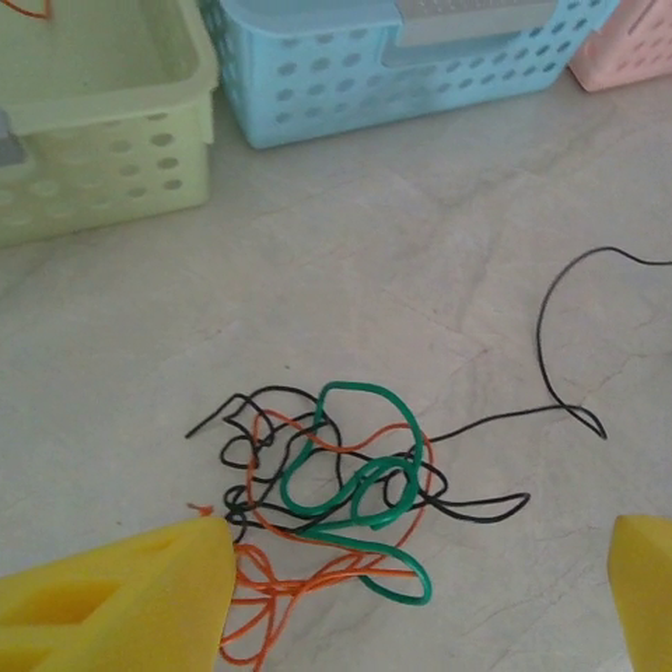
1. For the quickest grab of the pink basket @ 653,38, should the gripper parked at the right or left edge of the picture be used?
Right.
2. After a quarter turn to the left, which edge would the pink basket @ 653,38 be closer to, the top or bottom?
Top.
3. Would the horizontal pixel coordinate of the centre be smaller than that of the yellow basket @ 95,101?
No.
